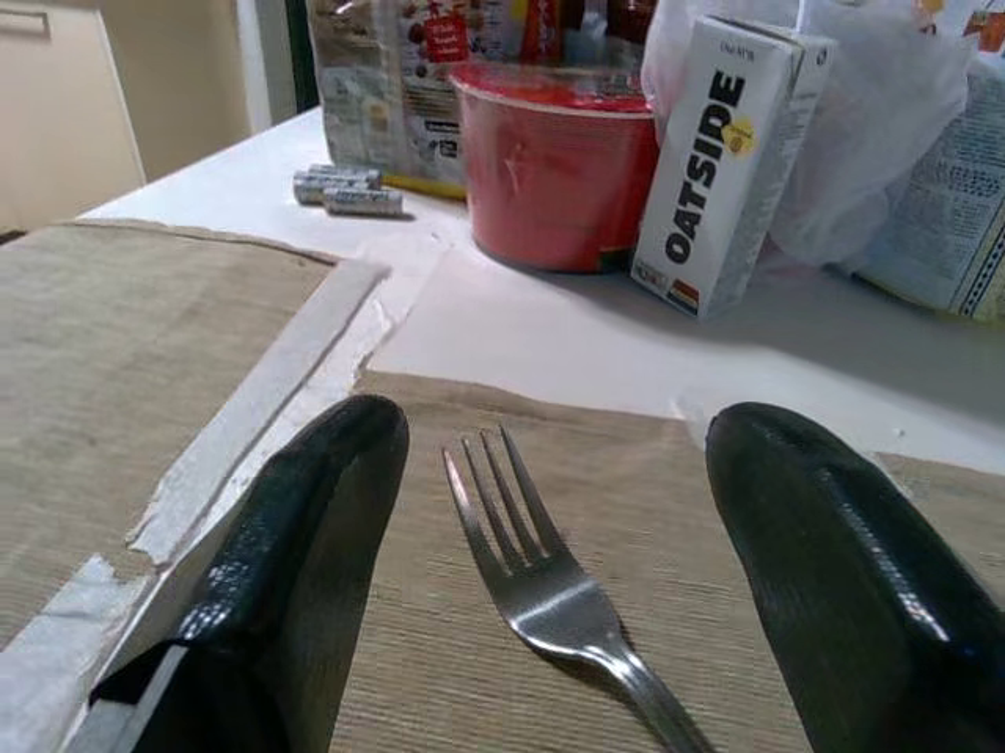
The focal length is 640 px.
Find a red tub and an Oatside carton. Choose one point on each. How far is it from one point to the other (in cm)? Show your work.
Red tub: at (553, 171), depth ≈ 28.7 cm
Oatside carton: at (724, 165), depth ≈ 25.3 cm
Offset in the image plane ≈ 6.7 cm
Depth offset = 28.7 − 25.3 = 3.4 cm
Straight-line distance = √(offset in the image plane² + depth offset²) = √(6.7² + 3.4²) = 7.5 cm
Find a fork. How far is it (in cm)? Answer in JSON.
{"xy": [540, 587], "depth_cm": 16.3}
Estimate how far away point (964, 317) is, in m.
0.305
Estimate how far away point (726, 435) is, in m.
0.099
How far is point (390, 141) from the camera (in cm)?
39.6
